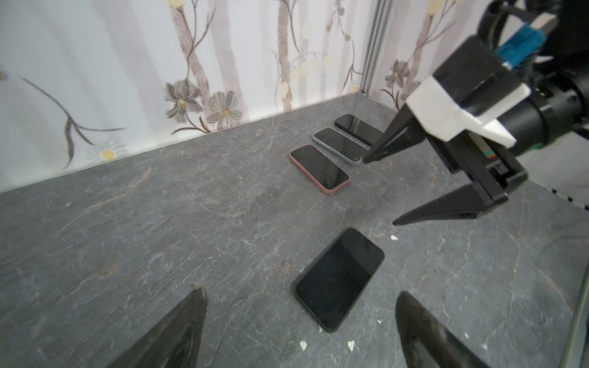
(1) Find a dark case. Give the pixel, then the depth in millimeters.
Solution: <329, 330>, 262 mm
